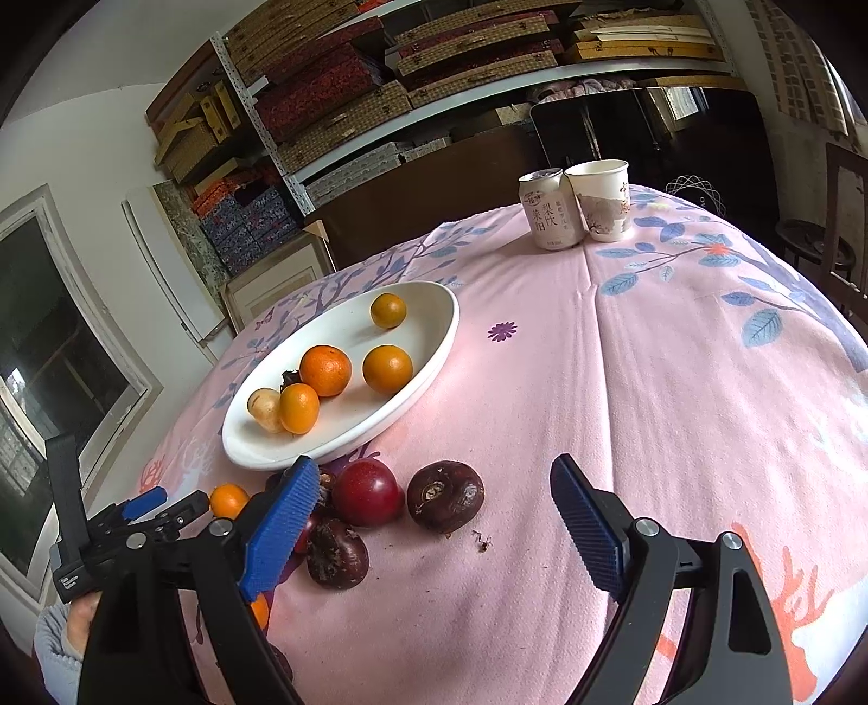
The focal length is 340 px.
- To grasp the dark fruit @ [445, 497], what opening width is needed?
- 4.0 centimeters wide.
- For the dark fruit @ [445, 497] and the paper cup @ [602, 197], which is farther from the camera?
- It's the paper cup.
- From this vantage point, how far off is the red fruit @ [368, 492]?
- Roughly 16.1 centimeters.
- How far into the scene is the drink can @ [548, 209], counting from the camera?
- The camera is 32.0 centimeters from the drink can @ [548, 209].
